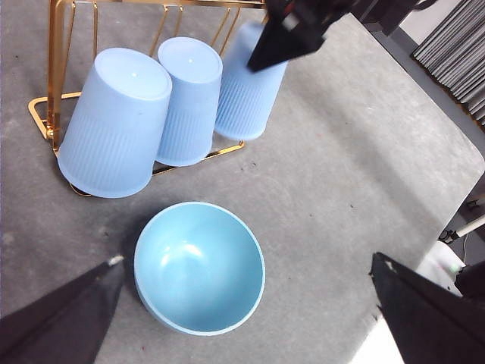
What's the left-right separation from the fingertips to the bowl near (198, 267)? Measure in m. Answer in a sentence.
Lining my fingers up with the bowl near (198, 267) takes a sideways move of 0.051 m to the left.
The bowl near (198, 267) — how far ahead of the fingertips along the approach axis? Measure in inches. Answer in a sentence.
In the pointing direction, the distance still to close between the jaws and the bowl near (198, 267) is 7.6 in.
